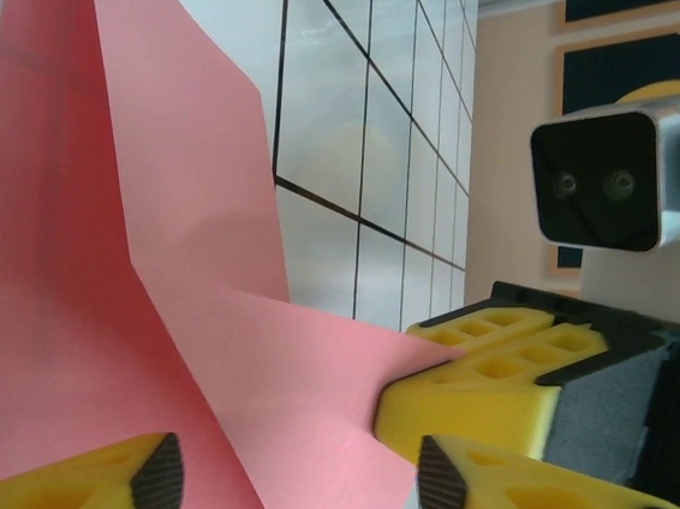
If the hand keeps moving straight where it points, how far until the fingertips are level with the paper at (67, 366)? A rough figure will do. Around 3 cm to go.
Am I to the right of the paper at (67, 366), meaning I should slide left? yes
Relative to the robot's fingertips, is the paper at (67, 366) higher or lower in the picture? In the picture, the paper at (67, 366) appears higher than the robot's fingertips.
